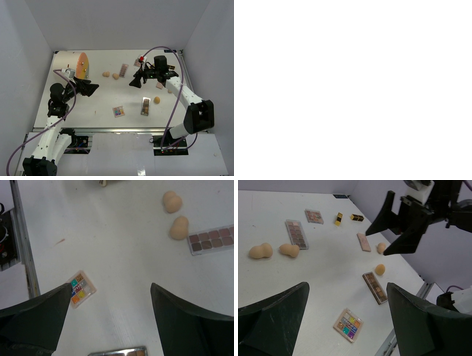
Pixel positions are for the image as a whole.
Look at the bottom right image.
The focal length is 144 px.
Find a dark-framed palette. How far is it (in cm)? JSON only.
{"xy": [375, 287], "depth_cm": 55.3}
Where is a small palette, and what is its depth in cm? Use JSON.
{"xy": [314, 216], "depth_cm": 61.2}
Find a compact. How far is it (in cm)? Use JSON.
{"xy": [356, 217], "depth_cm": 75.5}
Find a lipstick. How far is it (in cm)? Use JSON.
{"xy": [337, 218], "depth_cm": 65.6}
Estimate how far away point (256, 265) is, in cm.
38.2
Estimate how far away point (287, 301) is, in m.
0.103
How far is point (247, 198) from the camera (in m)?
0.491
